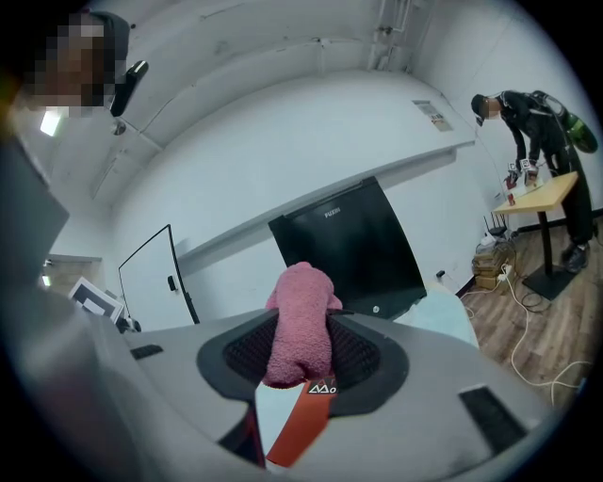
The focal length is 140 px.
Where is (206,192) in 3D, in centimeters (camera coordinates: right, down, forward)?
(-82.4, -40.6, 106.9)

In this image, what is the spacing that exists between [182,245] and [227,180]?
70.0cm

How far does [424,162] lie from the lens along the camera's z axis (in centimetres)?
106.1

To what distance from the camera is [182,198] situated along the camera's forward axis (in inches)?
43.06

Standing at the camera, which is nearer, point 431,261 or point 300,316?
point 300,316

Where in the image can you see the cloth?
[299, 326]

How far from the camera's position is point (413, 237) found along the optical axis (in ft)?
3.314

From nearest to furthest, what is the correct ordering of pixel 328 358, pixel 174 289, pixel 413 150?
1. pixel 328 358
2. pixel 174 289
3. pixel 413 150

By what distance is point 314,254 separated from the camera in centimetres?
43.2

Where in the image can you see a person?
[536,121]

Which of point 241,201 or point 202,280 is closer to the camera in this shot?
point 241,201

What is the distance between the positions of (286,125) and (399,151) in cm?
102.3

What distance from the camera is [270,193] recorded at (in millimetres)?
1012

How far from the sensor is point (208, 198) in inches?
41.72

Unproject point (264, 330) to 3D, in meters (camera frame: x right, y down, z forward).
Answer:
(-0.023, 0.058, 0.078)

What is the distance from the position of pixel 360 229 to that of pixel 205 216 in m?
1.166

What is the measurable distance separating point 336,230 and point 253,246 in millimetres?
856

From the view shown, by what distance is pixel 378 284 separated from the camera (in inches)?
15.89

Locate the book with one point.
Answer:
[301, 425]

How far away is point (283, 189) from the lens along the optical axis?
1.009 m
